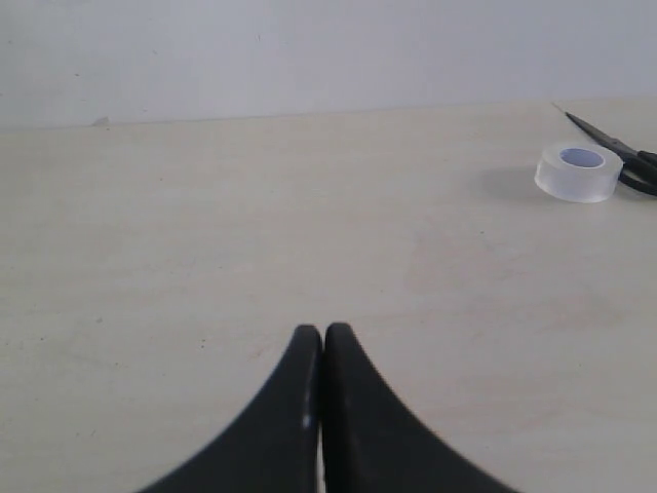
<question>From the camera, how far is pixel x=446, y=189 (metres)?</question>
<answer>approx. 0.498 m</answer>
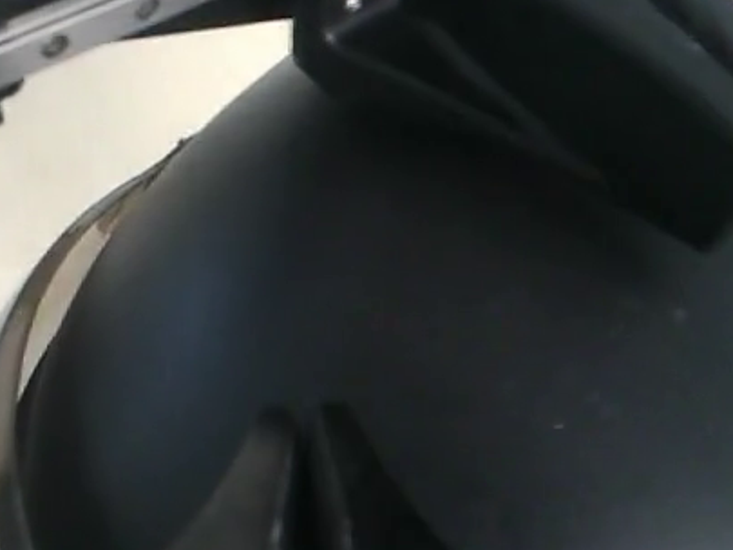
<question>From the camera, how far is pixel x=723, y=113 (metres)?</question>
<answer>approx. 0.114 m</answer>
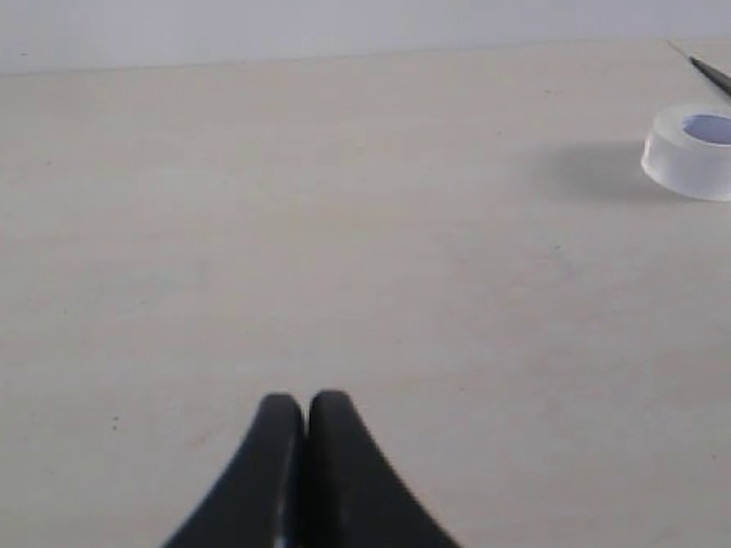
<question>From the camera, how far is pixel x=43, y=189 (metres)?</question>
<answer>approx. 0.494 m</answer>
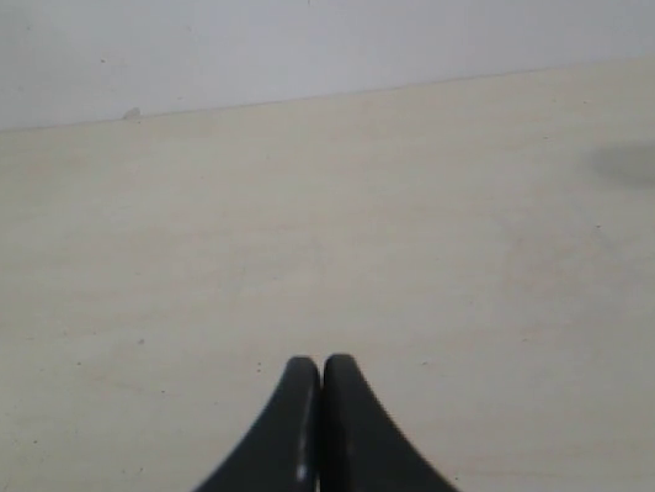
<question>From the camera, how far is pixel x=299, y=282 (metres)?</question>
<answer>approx. 0.411 m</answer>
